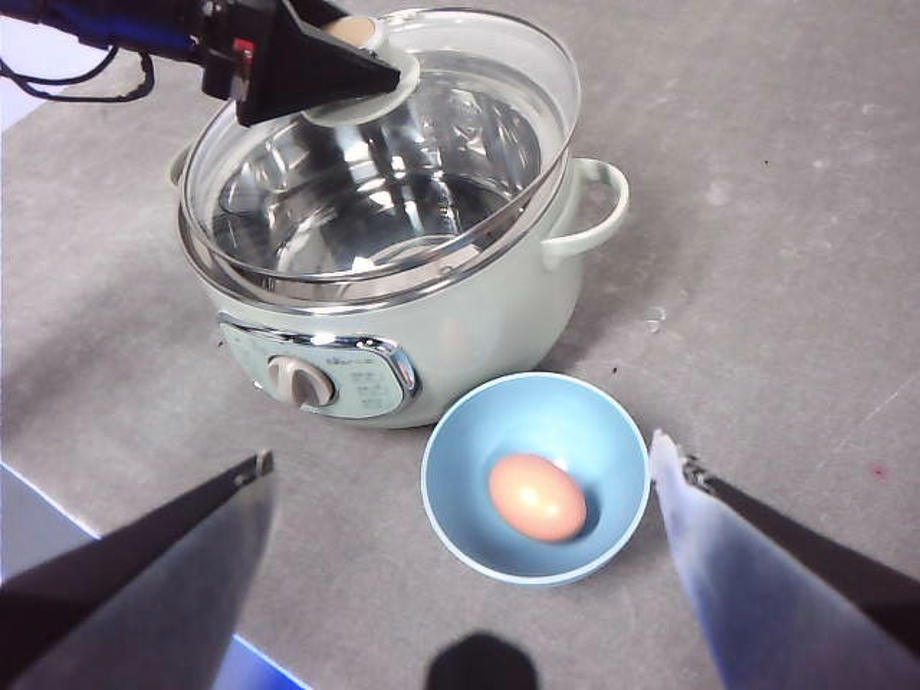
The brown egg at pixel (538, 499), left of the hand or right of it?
Right.
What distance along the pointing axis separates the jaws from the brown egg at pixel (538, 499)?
Roughly 18.1 cm.
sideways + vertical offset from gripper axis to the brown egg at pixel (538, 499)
3.7 cm to the right / 13.4 cm down.
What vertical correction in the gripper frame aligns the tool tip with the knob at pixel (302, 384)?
7.7 cm down.
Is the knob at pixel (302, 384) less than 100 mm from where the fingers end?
No.
